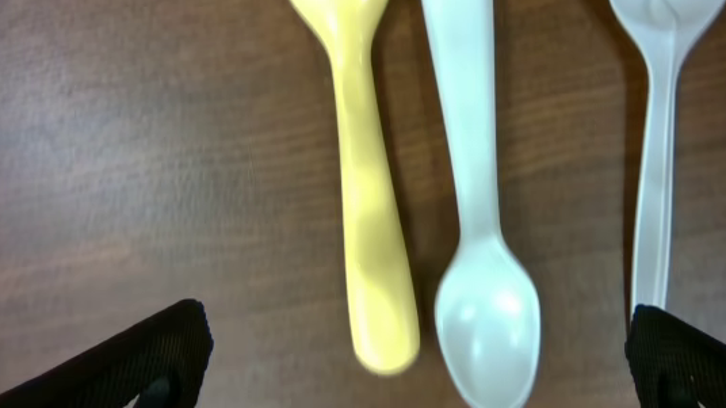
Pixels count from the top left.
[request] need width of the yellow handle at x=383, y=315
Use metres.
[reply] Best guess: 0.017m.
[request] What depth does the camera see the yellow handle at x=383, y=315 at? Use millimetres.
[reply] The camera is 139mm from the yellow handle at x=383, y=315.
